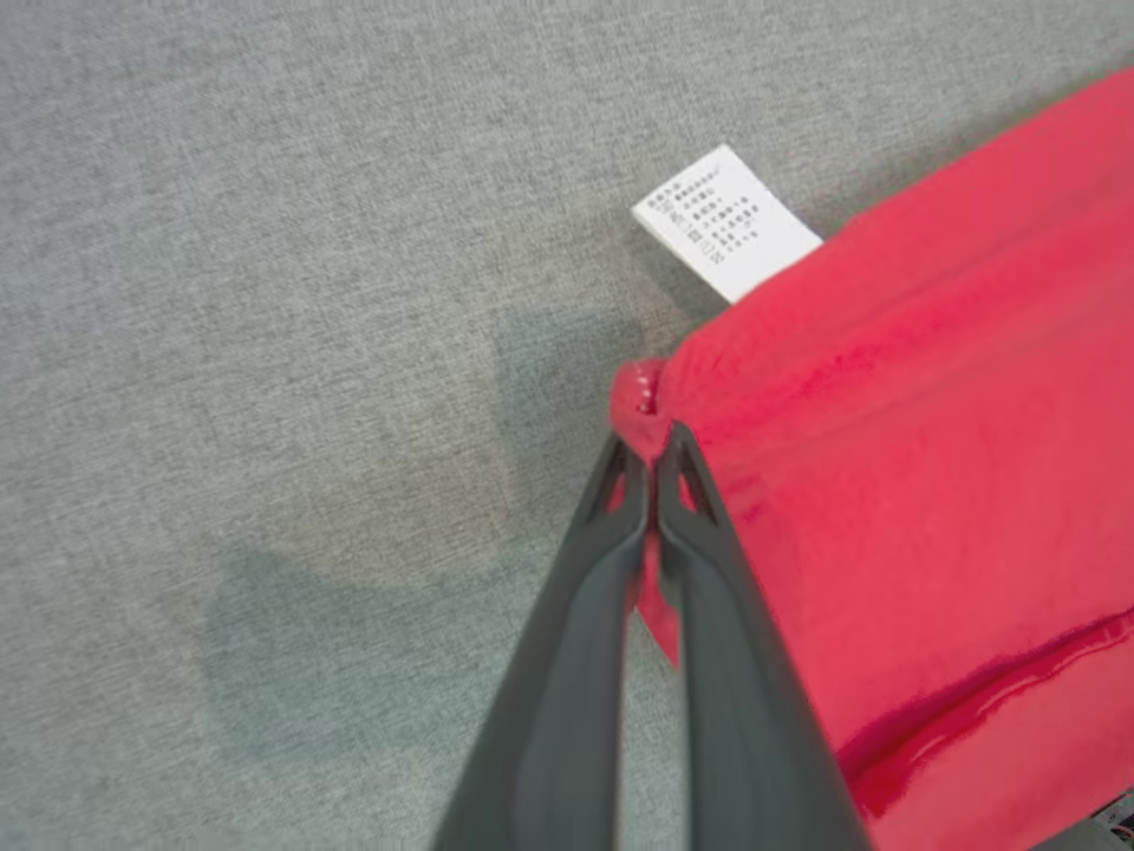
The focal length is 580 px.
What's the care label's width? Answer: 31 millimeters or so.
